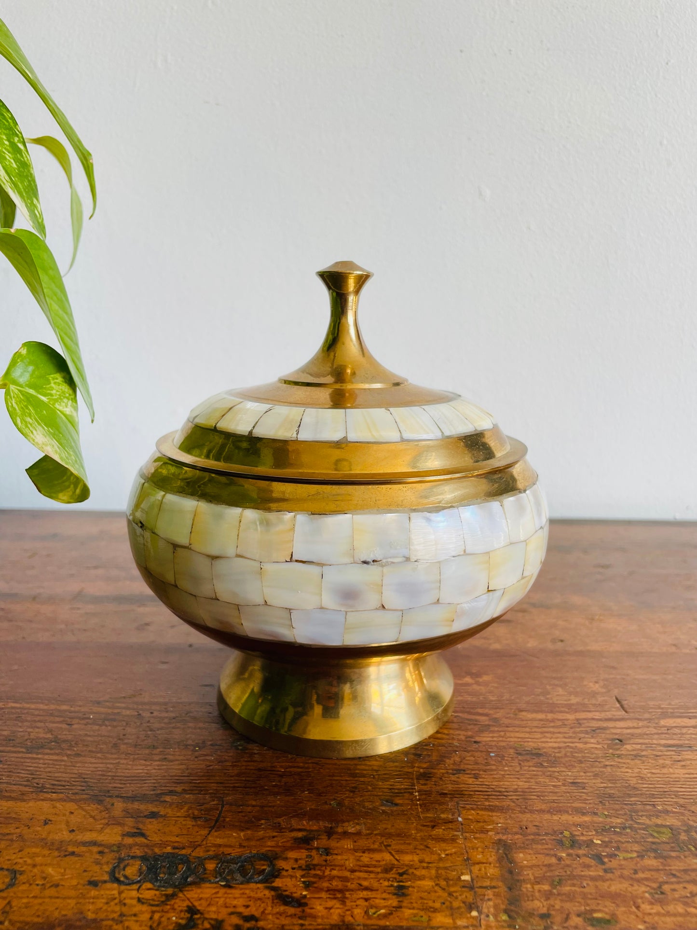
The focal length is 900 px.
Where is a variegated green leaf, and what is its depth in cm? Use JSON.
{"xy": [75, 194], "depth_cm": 33.6}
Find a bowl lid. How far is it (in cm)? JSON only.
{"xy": [341, 418], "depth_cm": 31.4}
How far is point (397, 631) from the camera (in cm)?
30.7
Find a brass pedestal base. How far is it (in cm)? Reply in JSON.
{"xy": [336, 702], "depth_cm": 33.9}
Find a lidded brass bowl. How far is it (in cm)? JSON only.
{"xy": [336, 540], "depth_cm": 29.3}
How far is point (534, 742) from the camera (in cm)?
35.1
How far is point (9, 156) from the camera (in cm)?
26.8
